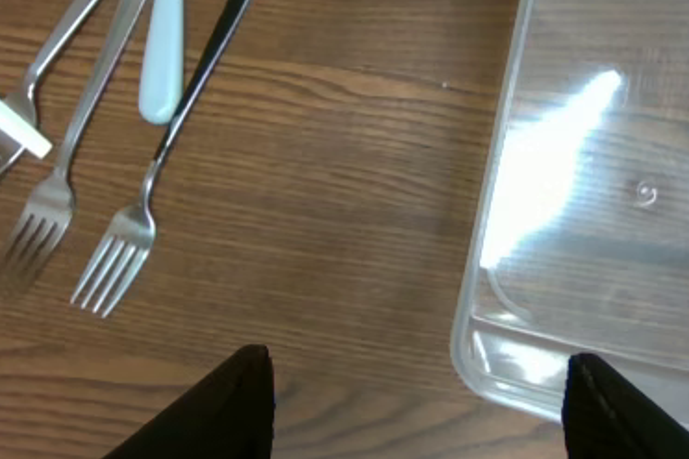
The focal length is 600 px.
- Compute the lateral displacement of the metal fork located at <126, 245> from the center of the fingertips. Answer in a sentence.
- To be in line with the metal fork located at <126, 245>, the fingertips should slide 15 cm left.
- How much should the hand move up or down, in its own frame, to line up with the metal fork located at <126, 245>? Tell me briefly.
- Go 10 cm down.
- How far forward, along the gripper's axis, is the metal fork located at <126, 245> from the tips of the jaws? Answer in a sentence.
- Ignoring sideways offset, the metal fork located at <126, 245> is ahead of the fingertips along the gripper's axis by 18 cm.
